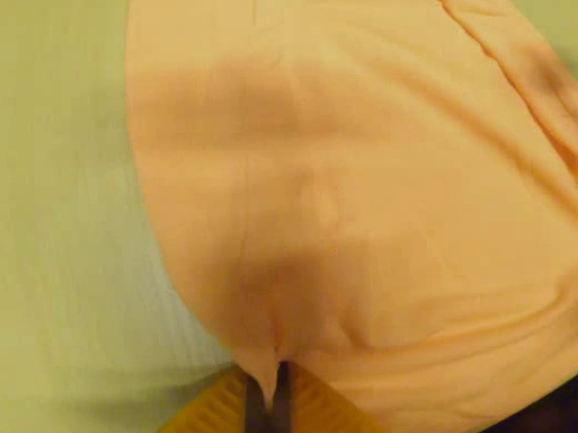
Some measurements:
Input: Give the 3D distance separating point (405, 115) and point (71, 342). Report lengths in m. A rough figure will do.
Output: They're about 0.22m apart.
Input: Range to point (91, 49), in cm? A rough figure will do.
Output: It's 17cm away.
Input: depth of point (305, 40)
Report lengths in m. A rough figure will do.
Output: That's 0.17m.
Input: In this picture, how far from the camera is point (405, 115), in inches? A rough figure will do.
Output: Looks like 7in.
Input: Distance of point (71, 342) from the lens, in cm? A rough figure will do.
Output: It's 15cm away.
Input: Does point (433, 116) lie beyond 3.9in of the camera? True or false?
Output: true
